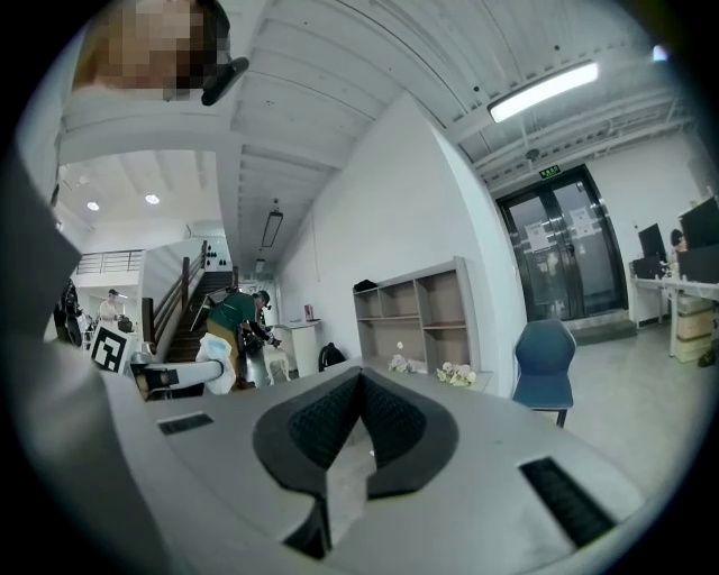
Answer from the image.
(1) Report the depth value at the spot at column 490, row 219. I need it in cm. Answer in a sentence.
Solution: Seen from the camera, the spot at column 490, row 219 lies at a depth of 119.1 centimetres.
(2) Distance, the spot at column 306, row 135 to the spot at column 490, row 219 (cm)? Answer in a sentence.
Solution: The actual distance between the spot at column 306, row 135 and the spot at column 490, row 219 is close to 191.0 centimetres.
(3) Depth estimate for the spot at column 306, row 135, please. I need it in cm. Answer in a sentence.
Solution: The estimated depth of the spot at column 306, row 135 from the camera is 131.9 centimetres.
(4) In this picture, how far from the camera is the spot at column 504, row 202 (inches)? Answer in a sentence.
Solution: In this image, the depth of the spot at column 504, row 202 is roughly 91.9 inches.
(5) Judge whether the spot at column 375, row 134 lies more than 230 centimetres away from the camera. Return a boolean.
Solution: false
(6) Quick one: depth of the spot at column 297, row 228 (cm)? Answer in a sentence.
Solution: The spot at column 297, row 228 has a depth from the camera of 319.9 centimetres.
